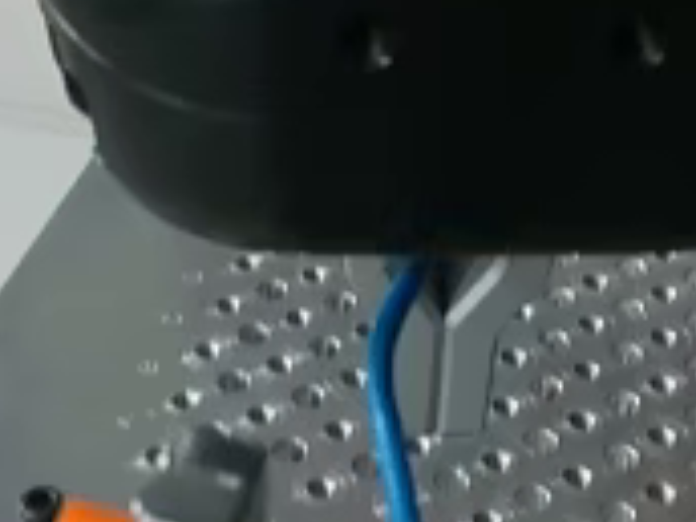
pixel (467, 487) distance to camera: 295 mm
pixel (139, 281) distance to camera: 348 mm
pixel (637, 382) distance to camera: 328 mm
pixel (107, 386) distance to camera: 314 mm
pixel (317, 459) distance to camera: 298 mm
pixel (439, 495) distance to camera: 292 mm
